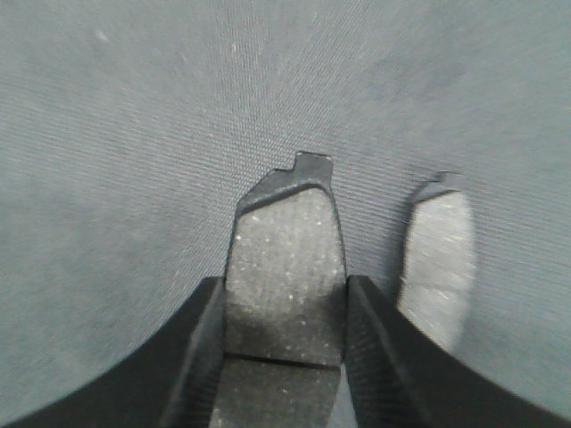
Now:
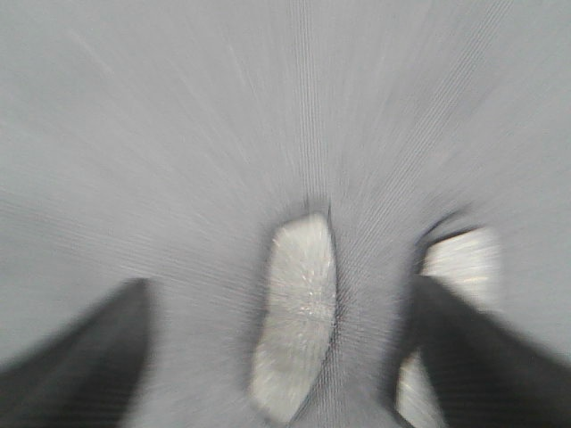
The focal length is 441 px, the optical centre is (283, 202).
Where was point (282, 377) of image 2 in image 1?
hidden
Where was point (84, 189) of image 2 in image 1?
[53, 138]
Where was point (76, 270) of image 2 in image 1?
[50, 227]
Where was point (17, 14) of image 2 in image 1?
out of view
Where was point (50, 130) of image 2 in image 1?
[12, 72]
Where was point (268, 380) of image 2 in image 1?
hidden
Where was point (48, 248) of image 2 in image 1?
[18, 203]
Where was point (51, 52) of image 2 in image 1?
out of view
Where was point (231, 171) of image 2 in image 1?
[216, 117]
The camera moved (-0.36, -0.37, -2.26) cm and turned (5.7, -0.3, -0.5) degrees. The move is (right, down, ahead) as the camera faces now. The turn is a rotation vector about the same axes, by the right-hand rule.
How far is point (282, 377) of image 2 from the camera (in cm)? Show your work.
Same point in image 1: hidden, so can't triangulate
Depth ≈ 25.4 cm
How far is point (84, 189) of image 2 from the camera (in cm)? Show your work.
Same point in image 1: (53, 138)
Lens distortion: small
With the camera's turn undone = (53, 138) rotated by (-5.7, 0.3, 0.5) degrees = (58, 180)
Shift in x = 58 - 84 = -26 px
Pixels from centre = 58 - 283 = -225 px
Depth = (focal length · move right - pixels from centre · move ahead) / shift = (441 · (-0.36) - (-225) · (-2.26)) / (-26) = (-158.76 - 508.5) / (-26) = -667.26 / (-26) = 25.7 cm
